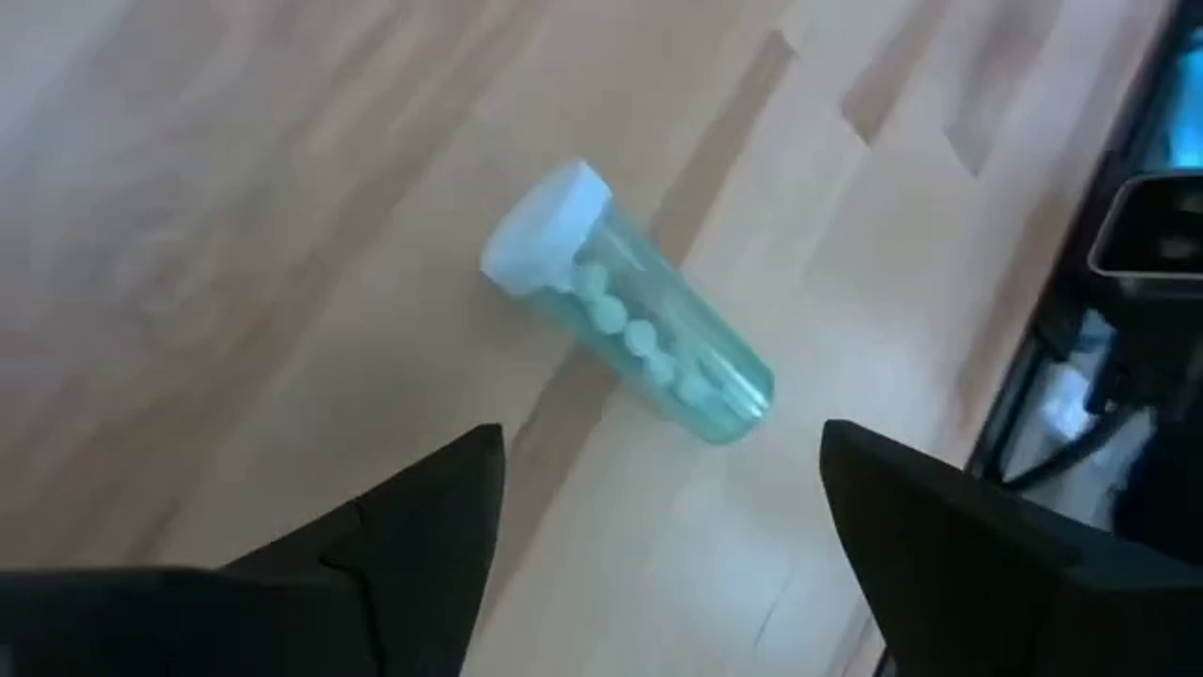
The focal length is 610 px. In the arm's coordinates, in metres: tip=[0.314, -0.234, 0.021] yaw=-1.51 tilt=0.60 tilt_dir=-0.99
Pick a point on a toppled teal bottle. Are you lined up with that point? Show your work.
Toppled teal bottle: at (630, 333)
Where the gripper would land, going straight down: (595, 426)
Error right in the image ≈ -0.002 m
Error up in the image ≈ 0.020 m
Image right, in the arm's axes = (cos(yaw), sin(yaw)) = (cos(-1.51), sin(-1.51)) = (0.061, -0.998)
Image up, in the arm's axes = (-sin(yaw), cos(yaw)) = (0.998, 0.061)
Move = error right × image right + error up × image up = -0.002 × (0.061, -0.998) + 0.020 × (0.998, 0.061) = (0.020, 0.003) m
Goal = tip + move = (0.314, -0.234) + (0.020, 0.003) = (0.334, -0.231) m
Length of the move = √(0.020² + 0.003²) = 0.02022 m
Lined up (within 0.02 m)? 0.02022 ≥ 0.02, so no
